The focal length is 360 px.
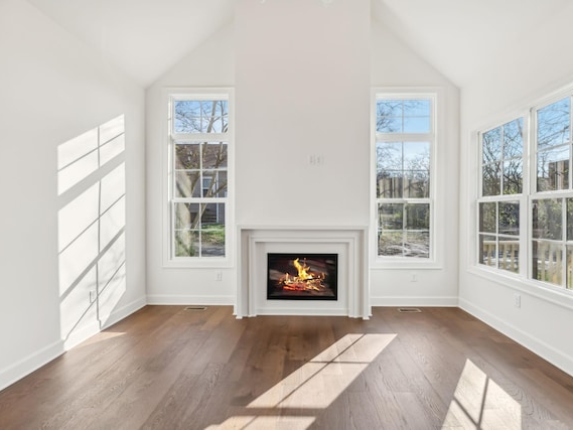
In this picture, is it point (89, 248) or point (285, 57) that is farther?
point (285, 57)

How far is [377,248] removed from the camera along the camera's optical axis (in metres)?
4.68

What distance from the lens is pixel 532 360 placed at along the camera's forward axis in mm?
2843

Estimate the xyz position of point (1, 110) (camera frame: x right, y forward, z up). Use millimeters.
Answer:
(-1950, 2505, 717)

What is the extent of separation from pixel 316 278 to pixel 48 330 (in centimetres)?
263

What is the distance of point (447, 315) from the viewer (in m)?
4.12

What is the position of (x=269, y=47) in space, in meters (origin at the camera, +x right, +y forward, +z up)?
(-0.20, 4.22, 1.96)

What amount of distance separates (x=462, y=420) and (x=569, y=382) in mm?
1076

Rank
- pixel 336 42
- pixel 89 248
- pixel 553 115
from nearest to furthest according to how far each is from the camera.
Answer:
1. pixel 553 115
2. pixel 89 248
3. pixel 336 42

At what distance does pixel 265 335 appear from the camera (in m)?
3.48

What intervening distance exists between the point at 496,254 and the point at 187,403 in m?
3.38

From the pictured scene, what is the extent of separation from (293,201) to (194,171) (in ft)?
4.89

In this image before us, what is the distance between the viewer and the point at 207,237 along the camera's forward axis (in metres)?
4.81

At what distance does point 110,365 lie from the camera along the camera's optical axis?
2843 mm

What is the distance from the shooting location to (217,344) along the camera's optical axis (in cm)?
325

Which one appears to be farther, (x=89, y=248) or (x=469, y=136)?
(x=469, y=136)

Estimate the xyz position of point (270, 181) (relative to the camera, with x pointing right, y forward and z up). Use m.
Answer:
(-0.19, 4.24, 0.39)

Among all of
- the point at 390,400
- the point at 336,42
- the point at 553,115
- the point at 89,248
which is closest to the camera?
the point at 390,400

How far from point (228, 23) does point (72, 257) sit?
3.41 meters

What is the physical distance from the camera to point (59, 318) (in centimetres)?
308

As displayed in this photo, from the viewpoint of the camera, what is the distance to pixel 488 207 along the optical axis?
4.02 m

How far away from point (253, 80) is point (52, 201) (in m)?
2.46

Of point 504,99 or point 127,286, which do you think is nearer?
point 504,99
